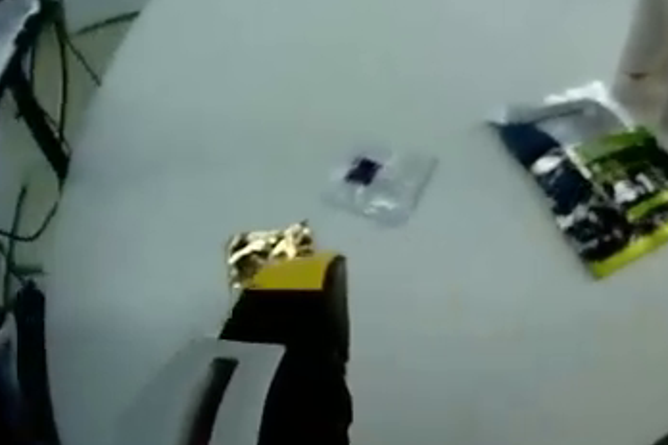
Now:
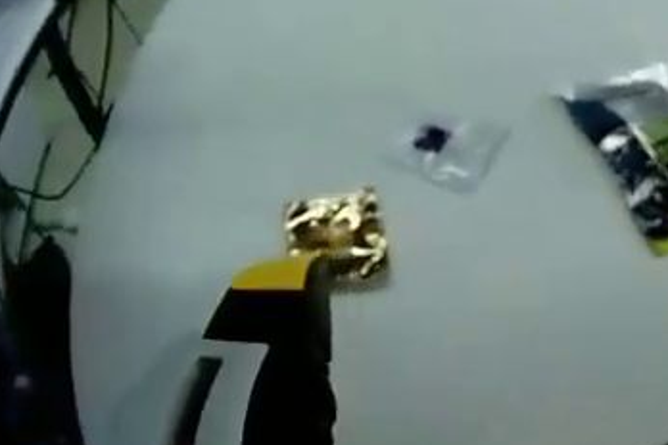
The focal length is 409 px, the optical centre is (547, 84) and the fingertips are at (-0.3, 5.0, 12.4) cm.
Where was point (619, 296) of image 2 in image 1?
[554, 321]
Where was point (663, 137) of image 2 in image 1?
[598, 155]
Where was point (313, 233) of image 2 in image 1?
[254, 266]
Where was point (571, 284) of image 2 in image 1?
[503, 312]
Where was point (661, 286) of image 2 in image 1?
[599, 310]
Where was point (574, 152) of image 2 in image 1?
[506, 177]
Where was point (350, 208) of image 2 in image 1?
[286, 241]
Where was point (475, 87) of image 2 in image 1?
[407, 117]
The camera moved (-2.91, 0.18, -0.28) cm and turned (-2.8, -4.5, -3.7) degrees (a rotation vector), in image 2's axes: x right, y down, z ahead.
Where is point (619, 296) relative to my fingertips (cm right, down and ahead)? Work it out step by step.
In image 1: (554, 321)
Lens distortion: too large to triangulate
Depth by eye ≈ 20.7 cm
Right of the camera ≈ 4.0 cm
Down from the camera ≈ 12.0 cm
From the fingertips = (right, down, depth) - fingertips = (4.0, 12.0, 20.7) - (-0.3, 5.0, 12.4) = (4.3, 7.0, 8.3) cm
Between the fingers? no
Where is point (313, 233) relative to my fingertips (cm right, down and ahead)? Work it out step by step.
In image 1: (254, 266)
Lens distortion: too large to triangulate
Depth by eye ≈ 20.0 cm
Right of the camera ≈ -13.8 cm
Down from the camera ≈ 8.7 cm
From the fingertips = (right, down, depth) - fingertips = (-13.8, 8.7, 20.0) - (-0.3, 5.0, 12.4) = (-13.5, 3.7, 7.6) cm
Between the fingers? no
